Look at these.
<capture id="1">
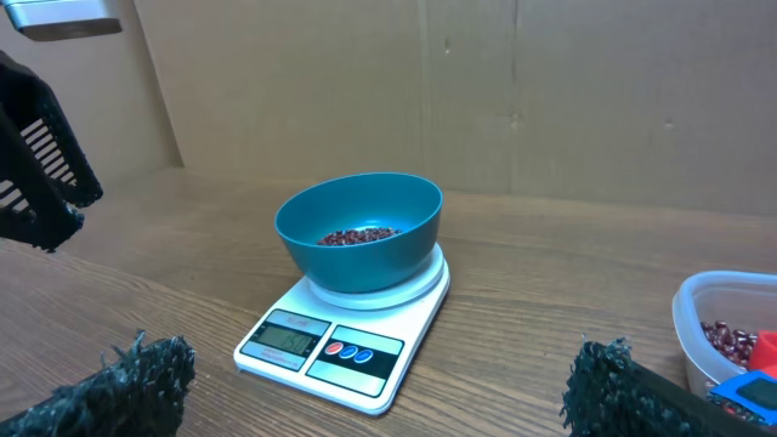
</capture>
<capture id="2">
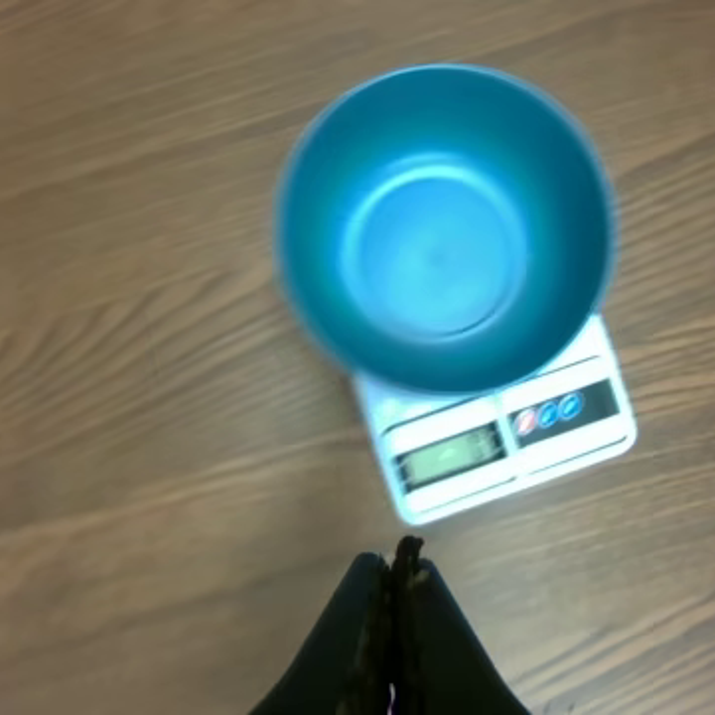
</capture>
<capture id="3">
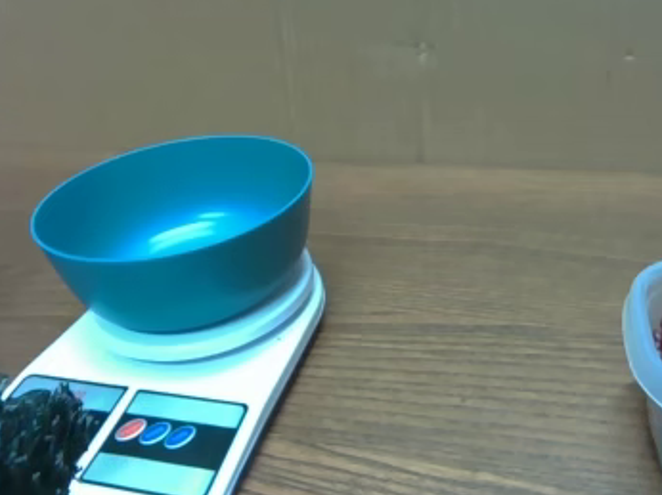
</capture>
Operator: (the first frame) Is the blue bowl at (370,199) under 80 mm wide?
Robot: nope
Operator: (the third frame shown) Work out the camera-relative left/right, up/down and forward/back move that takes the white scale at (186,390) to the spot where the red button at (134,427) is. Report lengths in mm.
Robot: 21 mm to the left, then 13 mm down, then 18 mm back
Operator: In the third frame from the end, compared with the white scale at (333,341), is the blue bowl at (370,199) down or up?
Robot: up
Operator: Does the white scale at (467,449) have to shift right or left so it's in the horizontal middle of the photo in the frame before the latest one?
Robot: left
